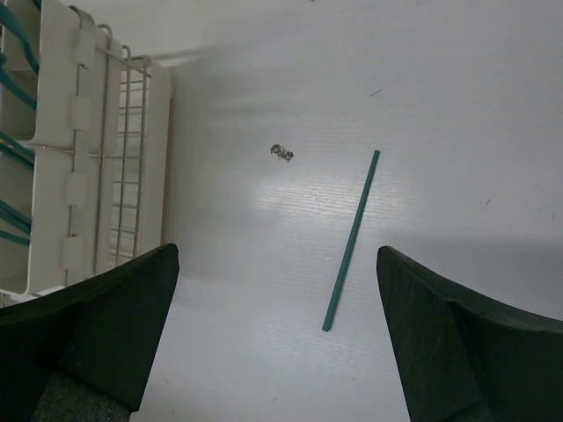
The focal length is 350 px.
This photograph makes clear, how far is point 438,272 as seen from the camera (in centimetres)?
30.9

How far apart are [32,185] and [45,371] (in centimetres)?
31.1

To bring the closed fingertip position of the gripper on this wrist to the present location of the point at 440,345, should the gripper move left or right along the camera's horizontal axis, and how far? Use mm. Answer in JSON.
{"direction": "right", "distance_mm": 44}

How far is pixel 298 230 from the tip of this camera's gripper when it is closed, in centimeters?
22.2

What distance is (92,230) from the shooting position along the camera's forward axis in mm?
346

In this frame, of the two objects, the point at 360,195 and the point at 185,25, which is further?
the point at 185,25

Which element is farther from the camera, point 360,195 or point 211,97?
point 211,97

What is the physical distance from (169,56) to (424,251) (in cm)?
39.6

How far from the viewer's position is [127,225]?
41.1 cm

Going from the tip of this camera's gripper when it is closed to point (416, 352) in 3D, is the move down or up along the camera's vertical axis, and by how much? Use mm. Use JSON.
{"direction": "down", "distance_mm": 24}

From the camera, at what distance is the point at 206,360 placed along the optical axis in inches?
16.74

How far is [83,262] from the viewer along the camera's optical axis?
335 millimetres

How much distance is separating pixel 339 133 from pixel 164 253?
25.6cm

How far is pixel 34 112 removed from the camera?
31.1 centimetres

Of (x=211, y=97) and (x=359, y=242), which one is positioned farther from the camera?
(x=211, y=97)

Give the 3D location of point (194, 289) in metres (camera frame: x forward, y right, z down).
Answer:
(0.433, -0.119, 0.102)

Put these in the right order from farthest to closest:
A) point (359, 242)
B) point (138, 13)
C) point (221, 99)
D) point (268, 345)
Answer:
point (138, 13)
point (221, 99)
point (268, 345)
point (359, 242)

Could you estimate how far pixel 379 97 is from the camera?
33.3 cm

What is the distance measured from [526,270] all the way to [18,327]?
0.327m

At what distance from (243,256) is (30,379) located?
0.336m

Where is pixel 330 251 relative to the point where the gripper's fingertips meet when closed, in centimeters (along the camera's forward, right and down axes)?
(20.5, 4.8, 2.4)

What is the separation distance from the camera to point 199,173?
1.413ft

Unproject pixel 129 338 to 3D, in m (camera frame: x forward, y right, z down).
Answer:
(0.105, -0.049, 0.040)

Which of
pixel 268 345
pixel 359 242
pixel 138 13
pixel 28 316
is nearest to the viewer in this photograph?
pixel 28 316

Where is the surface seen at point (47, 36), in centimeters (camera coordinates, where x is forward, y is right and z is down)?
(28.1, -19.9, -14.2)

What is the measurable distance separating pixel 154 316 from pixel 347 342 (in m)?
0.265

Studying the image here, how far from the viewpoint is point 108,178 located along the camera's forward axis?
1.188 feet
